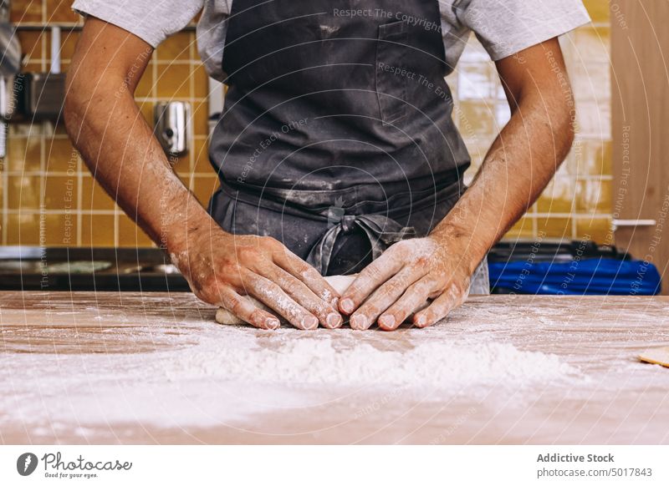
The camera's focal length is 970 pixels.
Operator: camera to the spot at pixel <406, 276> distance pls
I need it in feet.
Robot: Approx. 3.5 feet.
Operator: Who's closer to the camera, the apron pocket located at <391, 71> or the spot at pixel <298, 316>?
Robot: The spot at pixel <298, 316>.
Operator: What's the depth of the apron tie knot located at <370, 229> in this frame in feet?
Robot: Approx. 4.0 feet.
